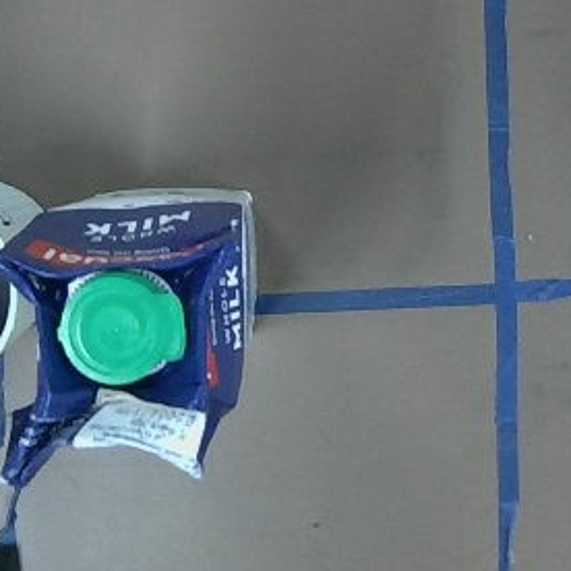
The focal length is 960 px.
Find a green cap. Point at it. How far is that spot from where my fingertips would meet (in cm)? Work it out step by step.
Where the fingertips would meet: at (308, 559), depth ~ 16.0 cm
Green cap: at (121, 327), depth ~ 26.1 cm
Forward = object depth - fingertip depth = 26.1 - 16.0 = 10.1 cm
Right of the fingertips ~ -4.4 cm
Down from the fingertips ~ -2.6 cm
Straight-line distance = sqrt(forward**2 + right**2 + down**2) = sqrt(10.1**2 + (-4.4)**2 + (-2.6)**2) = 11.3 cm
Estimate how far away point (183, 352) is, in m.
0.264
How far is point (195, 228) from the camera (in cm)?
29.9
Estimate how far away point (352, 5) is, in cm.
44.4
